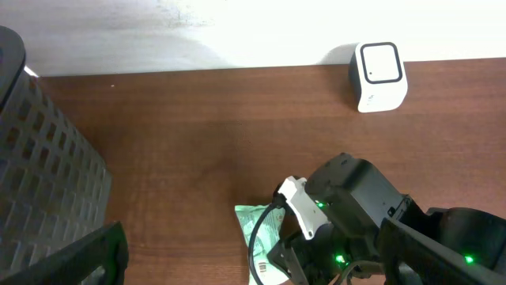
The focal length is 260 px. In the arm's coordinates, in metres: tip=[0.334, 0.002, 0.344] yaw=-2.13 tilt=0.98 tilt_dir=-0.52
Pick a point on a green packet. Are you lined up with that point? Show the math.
Green packet: at (269, 236)
Going straight down, the gripper lands at: (265, 278)
Error right in the picture ≈ 0.007 m
Error up in the picture ≈ 0.058 m
Picture right, in the arm's axes = (cos(yaw), sin(yaw)) = (cos(-2.13), sin(-2.13)) = (-0.531, -0.848)
Picture up, in the arm's axes = (-sin(yaw), cos(yaw)) = (0.848, -0.531)
Move = error right · picture right + error up · picture up = 0.007 · (-0.531, -0.848) + 0.058 · (0.848, -0.531) = (0.045, -0.037) m
New position = tip + move = (0.334, 0.002) + (0.045, -0.037) = (0.379, -0.035) m
Length of the move = √(0.045² + (-0.037)²) = 0.058 m
Lined up (within 0.02 m)? 0.058 ≥ 0.02, so no
